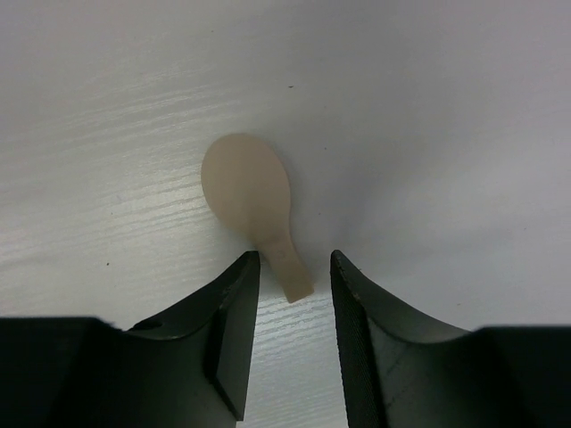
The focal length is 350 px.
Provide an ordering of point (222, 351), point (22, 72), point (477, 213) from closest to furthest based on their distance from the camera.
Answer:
point (222, 351)
point (22, 72)
point (477, 213)

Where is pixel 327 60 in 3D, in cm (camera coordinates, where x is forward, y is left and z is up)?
(13.3, -1.5, 5.9)

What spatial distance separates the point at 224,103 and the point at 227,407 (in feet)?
0.338

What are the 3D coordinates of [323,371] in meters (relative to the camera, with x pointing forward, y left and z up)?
(0.164, -0.016, -0.074)

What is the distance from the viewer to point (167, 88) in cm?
13.2

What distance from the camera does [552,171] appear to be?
14.9 centimetres

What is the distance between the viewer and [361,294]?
0.311 feet

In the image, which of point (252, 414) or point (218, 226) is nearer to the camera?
point (218, 226)

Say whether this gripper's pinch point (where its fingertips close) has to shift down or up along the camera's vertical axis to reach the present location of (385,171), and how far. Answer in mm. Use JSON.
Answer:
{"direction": "up", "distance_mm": 37}

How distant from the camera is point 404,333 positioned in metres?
0.067

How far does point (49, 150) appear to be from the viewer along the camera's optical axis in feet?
0.439

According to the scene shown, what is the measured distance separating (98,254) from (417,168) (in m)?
0.138

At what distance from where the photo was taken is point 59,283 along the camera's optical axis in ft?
0.479

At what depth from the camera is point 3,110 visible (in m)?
0.130

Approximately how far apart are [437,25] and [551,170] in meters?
0.080

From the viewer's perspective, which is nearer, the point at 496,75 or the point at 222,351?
the point at 222,351

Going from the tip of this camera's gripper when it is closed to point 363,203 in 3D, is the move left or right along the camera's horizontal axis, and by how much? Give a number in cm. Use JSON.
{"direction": "right", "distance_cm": 3.0}

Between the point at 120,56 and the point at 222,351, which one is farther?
the point at 120,56

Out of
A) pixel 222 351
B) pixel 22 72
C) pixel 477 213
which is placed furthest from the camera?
pixel 477 213

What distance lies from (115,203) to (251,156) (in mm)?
58

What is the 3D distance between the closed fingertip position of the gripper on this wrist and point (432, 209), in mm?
64

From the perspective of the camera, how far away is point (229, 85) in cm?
13.3

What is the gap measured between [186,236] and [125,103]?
0.057 m

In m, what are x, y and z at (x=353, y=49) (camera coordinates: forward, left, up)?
(0.133, -0.024, 0.063)

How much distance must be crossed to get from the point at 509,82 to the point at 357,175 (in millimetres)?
72

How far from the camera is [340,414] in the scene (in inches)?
6.70

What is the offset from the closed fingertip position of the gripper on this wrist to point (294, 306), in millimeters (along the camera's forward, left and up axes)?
(6, -1, -22)
